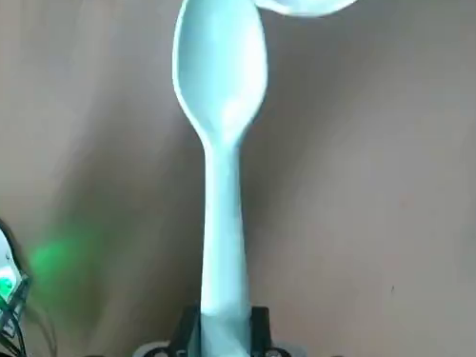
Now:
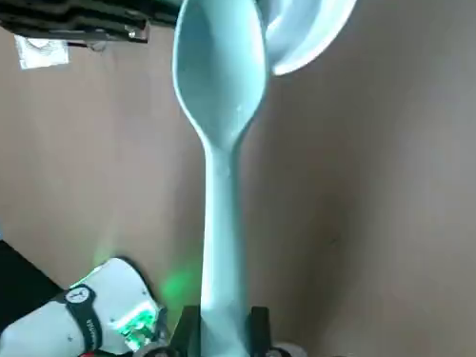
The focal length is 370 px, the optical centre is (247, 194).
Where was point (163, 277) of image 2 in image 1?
[35, 243]
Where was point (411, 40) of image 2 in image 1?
[347, 60]
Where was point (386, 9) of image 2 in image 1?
[332, 28]
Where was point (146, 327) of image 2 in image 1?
[0, 297]
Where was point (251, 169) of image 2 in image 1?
[172, 143]
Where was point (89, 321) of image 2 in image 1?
out of view
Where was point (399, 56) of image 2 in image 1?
[334, 71]
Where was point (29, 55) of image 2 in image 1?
out of view
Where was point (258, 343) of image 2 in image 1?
on the gripper
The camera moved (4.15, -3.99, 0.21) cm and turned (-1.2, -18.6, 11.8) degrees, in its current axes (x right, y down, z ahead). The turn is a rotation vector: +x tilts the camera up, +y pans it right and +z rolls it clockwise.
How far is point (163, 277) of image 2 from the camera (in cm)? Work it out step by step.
In image 1: (35, 243)
Lens distortion: small
With the camera's turn undone = (35, 243) rotated by (1.2, 18.6, -11.8) degrees = (185, 256)
Disparity in x = 185 - 163 = 22 px
Pixels from centre = 185 - 247 = -62 px
Depth = (focal length * move right - pixels from centre * move ahead) / disparity = (370 * 4.15 - (-62) * 0.21) / 22 = (1535.5 - (-13.02)) / 22 = 1548.52 / 22 = 70.4 cm
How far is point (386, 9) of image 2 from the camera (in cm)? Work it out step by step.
In image 1: (332, 28)
Lens distortion: small
With the camera's turn undone = (332, 28) rotated by (1.2, 18.6, -11.8) degrees = (430, -32)
Disparity in x = 430 - 386 = 44 px
Pixels from centre = 430 - 247 = 183 px
Depth = (focal length * move right - pixels from centre * move ahead) / disparity = (370 * 4.15 - 183 * 0.21) / 44 = (1535.5 - 38.43) / 44 = 1497.07 / 44 = 34.0 cm
